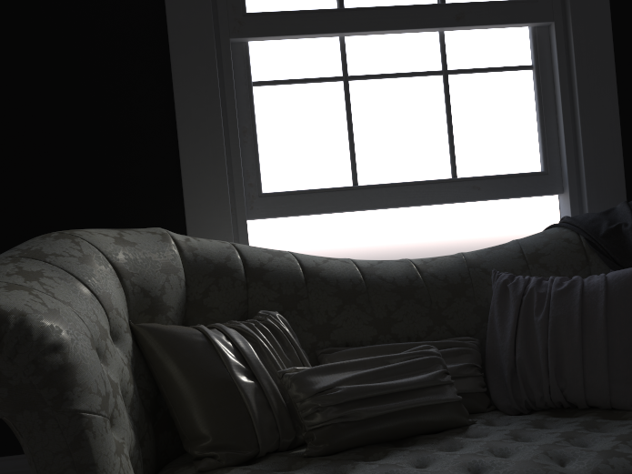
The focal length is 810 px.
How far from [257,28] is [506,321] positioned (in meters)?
1.57

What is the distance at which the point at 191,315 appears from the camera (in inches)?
99.8

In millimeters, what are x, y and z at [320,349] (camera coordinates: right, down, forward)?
(15, 364, 2583)

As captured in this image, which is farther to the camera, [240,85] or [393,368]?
[240,85]

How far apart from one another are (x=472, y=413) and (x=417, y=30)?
5.49 ft

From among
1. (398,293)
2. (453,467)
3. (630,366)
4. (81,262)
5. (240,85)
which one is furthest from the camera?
(240,85)

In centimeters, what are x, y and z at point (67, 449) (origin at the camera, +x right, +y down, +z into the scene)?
(-50, 43, 161)

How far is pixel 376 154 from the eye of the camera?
11.2 ft

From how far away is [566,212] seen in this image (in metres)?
3.46

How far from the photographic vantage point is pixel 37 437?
1.60 metres

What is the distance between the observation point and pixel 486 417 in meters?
2.40

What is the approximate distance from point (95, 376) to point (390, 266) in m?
1.35

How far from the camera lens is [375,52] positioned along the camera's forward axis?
3.43 meters

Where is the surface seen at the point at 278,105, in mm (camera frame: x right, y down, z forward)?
(-153, -537, 3362)

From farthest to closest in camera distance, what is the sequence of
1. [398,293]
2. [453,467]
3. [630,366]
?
[398,293] → [630,366] → [453,467]

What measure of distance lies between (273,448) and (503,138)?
1891 millimetres

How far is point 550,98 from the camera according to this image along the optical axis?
3.49 m

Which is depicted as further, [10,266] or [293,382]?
[293,382]

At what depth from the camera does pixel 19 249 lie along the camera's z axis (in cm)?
212

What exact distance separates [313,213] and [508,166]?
0.87 meters

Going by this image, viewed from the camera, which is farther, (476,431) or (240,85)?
(240,85)

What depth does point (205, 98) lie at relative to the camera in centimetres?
321

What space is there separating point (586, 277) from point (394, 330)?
71cm
